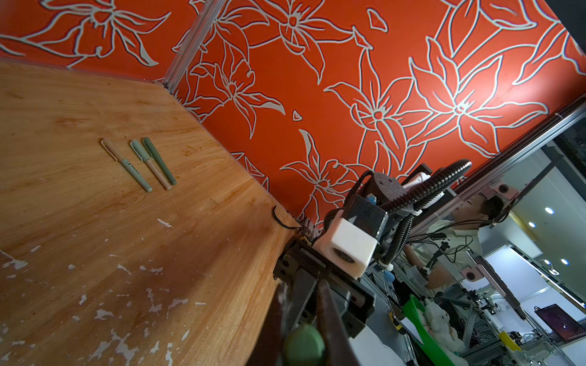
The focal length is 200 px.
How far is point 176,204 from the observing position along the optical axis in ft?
1.465

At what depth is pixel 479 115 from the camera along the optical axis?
636mm

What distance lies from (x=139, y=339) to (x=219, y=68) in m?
0.754

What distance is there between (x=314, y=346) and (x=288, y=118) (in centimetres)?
74.0

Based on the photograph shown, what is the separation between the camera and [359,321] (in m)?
0.208

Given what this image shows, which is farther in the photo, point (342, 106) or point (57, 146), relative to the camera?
point (342, 106)

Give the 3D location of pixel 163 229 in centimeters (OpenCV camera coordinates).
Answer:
(-25.1, 9.4, 38.7)

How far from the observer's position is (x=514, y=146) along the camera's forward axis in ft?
2.062

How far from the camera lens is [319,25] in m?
0.656

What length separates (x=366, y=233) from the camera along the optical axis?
6.55 inches

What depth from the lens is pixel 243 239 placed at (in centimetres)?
52.0

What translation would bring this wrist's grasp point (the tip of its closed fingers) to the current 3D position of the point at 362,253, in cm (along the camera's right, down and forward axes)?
(5.1, 0.5, 6.4)

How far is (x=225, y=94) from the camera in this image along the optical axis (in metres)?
0.776

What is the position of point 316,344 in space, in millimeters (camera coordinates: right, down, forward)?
(6, 47, 62)

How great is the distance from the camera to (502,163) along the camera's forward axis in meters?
0.629

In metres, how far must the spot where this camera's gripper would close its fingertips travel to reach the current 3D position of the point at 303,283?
0.124

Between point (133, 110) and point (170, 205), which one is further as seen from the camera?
point (133, 110)

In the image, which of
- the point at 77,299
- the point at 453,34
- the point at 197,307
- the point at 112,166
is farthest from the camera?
the point at 453,34

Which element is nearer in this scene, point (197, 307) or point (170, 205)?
point (197, 307)

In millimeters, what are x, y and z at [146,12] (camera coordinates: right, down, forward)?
(-405, -416, 553)

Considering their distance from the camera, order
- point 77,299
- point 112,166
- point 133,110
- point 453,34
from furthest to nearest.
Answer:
point 453,34 → point 133,110 → point 112,166 → point 77,299

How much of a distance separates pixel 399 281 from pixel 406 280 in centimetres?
4.4

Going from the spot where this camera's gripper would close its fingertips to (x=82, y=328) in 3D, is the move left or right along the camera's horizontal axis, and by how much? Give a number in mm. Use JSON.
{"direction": "left", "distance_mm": 251}

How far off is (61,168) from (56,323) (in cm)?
22.5

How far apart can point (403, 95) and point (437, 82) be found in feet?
0.322

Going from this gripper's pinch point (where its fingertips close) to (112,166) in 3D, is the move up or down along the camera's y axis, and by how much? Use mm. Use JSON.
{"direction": "up", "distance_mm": 68}

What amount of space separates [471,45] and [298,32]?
511 mm
